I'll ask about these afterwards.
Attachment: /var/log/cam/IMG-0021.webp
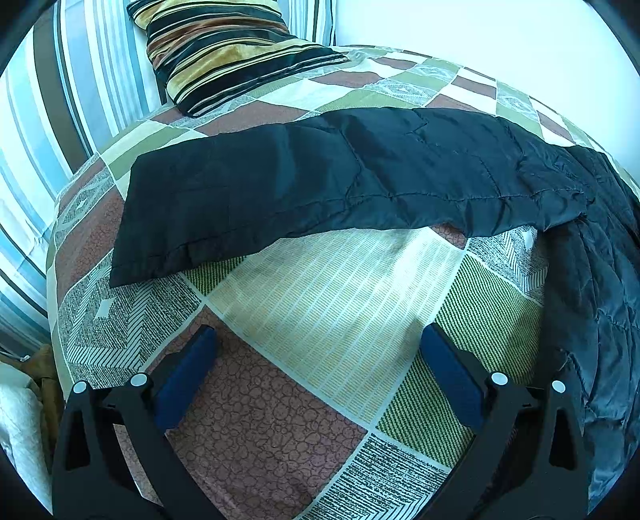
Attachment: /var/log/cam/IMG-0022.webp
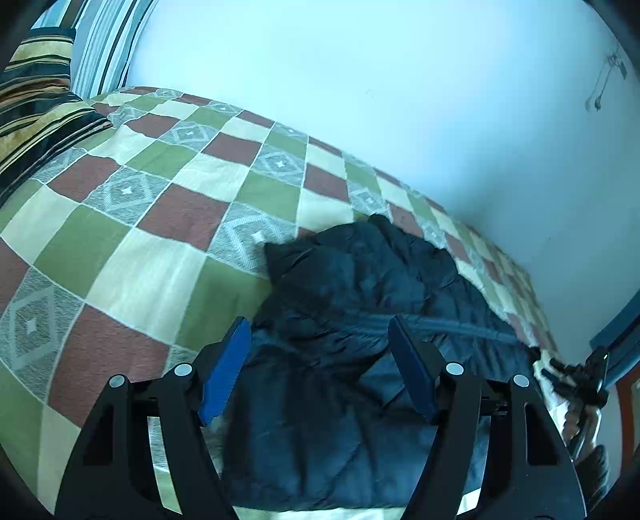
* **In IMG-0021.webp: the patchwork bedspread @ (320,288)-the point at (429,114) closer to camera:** The patchwork bedspread @ (320,288).
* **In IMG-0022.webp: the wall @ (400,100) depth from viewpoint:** 22 inches.
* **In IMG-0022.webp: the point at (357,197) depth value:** 20 inches.
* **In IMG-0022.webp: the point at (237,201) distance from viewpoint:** 13 inches.
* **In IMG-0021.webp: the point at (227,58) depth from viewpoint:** 11 inches.
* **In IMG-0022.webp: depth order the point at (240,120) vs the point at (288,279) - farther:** The point at (240,120).
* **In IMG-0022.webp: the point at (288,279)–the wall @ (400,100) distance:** 25 inches.
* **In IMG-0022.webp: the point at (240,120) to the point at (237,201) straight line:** 13 inches.
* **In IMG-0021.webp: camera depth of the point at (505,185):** 5 inches.
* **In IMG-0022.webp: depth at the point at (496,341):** 14 inches.
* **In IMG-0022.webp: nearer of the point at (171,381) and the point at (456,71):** The point at (171,381).
